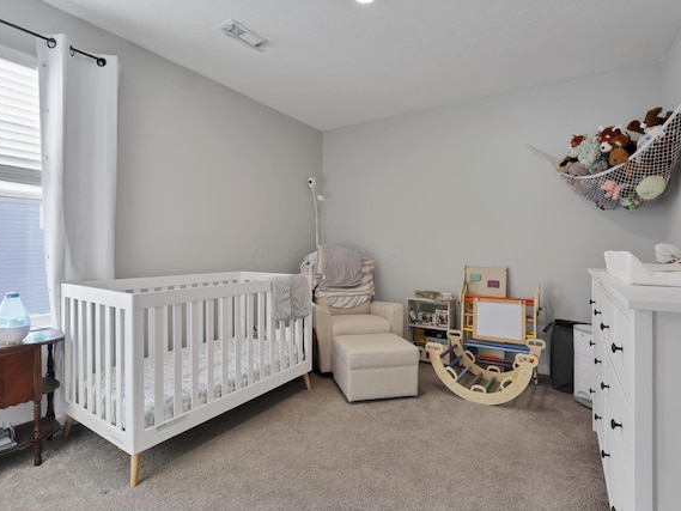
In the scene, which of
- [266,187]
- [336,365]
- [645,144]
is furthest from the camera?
[266,187]

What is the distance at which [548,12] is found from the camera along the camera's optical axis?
2034mm

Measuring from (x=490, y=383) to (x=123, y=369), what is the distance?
91.0 inches

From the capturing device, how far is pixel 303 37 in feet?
7.33

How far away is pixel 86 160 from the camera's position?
2032 mm

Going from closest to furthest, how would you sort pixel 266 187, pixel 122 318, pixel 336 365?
pixel 122 318
pixel 336 365
pixel 266 187

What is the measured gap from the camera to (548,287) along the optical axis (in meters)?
2.99

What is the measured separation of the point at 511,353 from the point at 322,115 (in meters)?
2.72

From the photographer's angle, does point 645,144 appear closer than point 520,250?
Yes

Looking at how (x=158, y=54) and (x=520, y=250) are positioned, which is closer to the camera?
(x=158, y=54)

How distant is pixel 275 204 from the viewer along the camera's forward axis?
3.47m

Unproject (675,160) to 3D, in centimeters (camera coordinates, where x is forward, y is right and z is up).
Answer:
(210, 183, 52)

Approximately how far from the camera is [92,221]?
6.73ft

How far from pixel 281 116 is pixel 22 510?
3.21 meters

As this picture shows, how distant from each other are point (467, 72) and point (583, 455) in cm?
247

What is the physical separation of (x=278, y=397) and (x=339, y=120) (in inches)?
104

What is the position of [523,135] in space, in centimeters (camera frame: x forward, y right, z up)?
(304, 147, 96)

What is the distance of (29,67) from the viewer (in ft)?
6.15

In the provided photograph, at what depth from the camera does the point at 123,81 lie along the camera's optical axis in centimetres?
227

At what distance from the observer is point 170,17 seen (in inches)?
79.7

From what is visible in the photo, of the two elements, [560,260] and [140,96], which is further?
[560,260]

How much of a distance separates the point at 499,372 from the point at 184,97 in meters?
3.08

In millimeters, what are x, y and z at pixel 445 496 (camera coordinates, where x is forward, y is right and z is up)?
(1561, 436, -1000)
